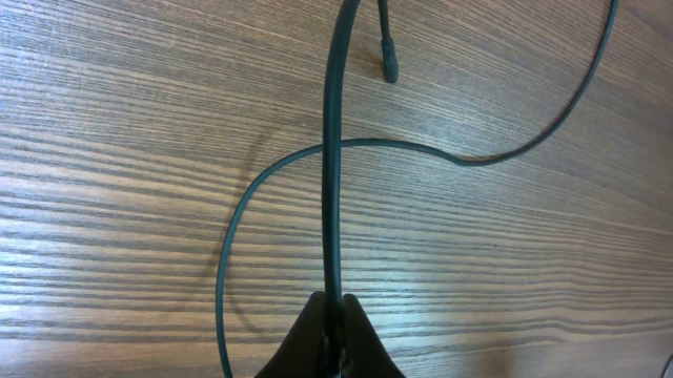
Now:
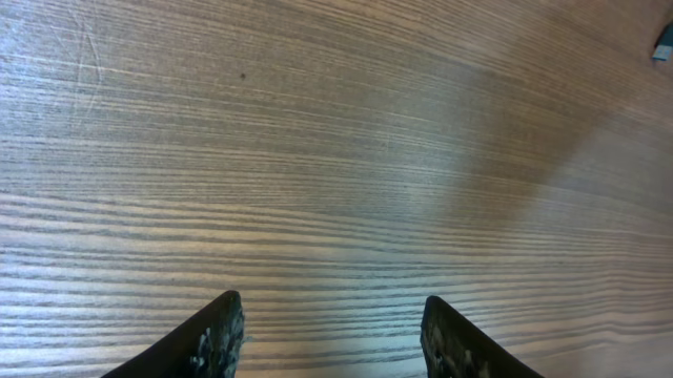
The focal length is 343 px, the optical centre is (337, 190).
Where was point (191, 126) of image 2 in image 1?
out of view
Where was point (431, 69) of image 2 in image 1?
out of view
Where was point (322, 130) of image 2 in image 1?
[129, 35]
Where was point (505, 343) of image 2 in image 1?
[416, 333]
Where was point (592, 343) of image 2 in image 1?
[533, 340]
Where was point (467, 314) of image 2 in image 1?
[363, 296]
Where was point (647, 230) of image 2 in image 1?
[610, 217]
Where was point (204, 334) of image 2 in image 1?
on the gripper
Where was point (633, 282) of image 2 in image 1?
[589, 276]
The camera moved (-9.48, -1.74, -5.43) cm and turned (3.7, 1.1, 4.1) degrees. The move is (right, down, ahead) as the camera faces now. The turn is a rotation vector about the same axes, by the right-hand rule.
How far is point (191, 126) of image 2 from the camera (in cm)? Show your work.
In image 1: out of view, so can't triangulate
Depth by eye ~ 18.3 cm
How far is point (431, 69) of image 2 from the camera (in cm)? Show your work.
In image 1: out of view, so can't triangulate
Depth by eye ~ 23.7 cm
